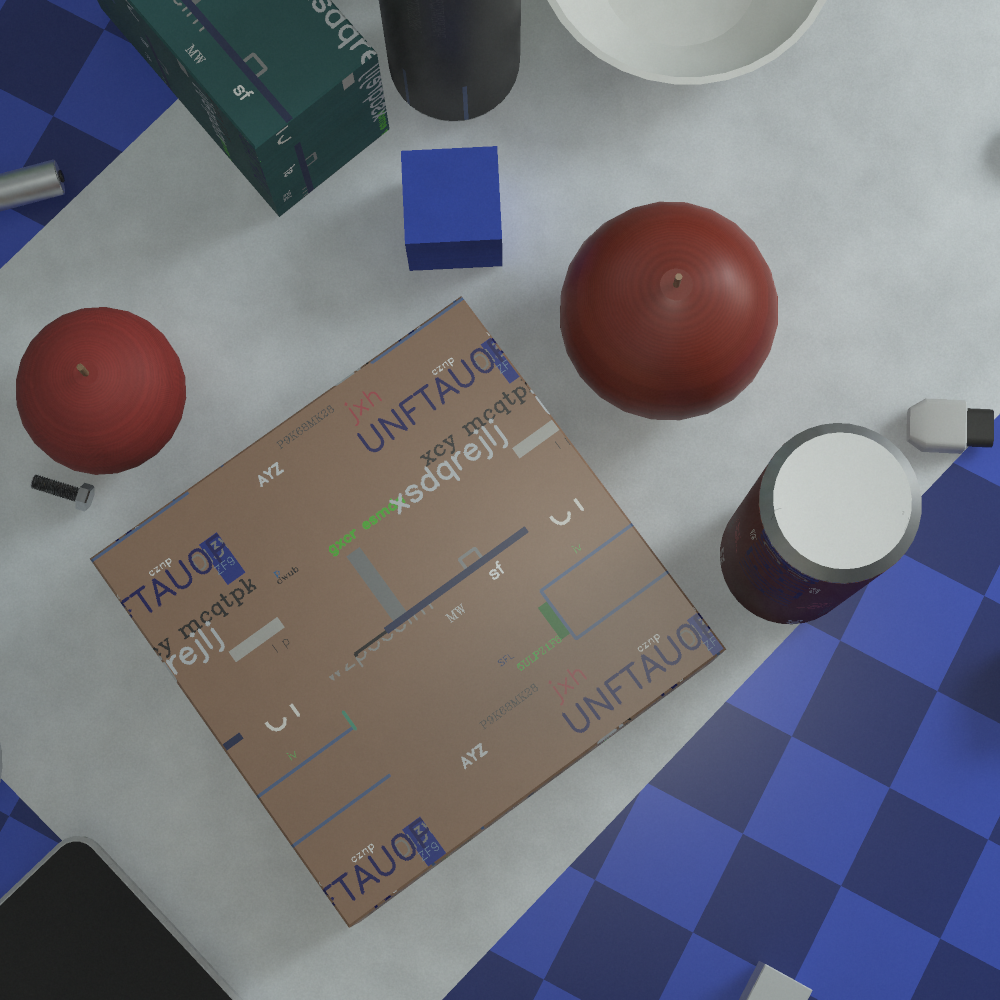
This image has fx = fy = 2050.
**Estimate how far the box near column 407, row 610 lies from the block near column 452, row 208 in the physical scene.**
around 159 millimeters

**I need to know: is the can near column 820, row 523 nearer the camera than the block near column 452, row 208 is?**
yes

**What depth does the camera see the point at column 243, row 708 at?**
around 730 millimeters

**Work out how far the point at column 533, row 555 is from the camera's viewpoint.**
around 739 millimeters

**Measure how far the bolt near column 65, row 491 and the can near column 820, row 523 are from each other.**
around 303 millimeters

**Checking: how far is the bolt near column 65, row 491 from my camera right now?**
around 794 millimeters

